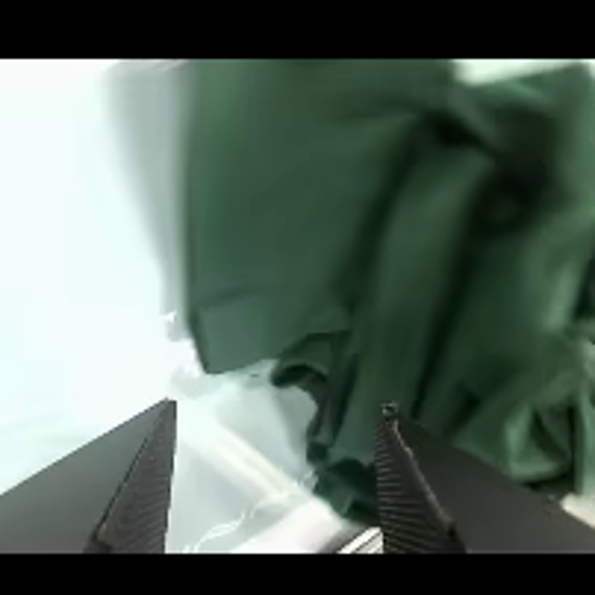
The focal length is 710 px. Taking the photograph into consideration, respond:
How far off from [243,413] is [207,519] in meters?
0.055

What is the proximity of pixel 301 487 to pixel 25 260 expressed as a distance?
20.9 centimetres

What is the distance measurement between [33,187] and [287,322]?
0.124 m

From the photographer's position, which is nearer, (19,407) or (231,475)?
(19,407)

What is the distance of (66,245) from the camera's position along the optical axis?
0.235 meters

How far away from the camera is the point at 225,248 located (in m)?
0.282

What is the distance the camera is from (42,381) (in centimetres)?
24.4

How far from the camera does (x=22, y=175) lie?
0.717 feet

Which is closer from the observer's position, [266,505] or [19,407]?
[19,407]

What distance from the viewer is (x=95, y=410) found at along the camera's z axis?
264mm

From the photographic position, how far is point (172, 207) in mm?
260

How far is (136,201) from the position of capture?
0.249m

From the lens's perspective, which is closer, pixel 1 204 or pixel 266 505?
pixel 1 204

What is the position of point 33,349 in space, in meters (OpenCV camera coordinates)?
(-0.089, 0.017, 0.237)

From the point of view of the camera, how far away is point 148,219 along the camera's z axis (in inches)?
10.03

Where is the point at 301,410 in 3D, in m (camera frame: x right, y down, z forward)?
(0.002, 0.057, 0.354)

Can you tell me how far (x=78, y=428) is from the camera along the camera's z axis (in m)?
0.260

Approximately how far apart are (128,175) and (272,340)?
0.100 metres

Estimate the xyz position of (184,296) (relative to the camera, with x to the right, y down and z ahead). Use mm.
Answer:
(-44, -1, 277)

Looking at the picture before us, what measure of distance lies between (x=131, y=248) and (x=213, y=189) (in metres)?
0.040

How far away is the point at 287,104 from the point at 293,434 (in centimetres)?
16.4
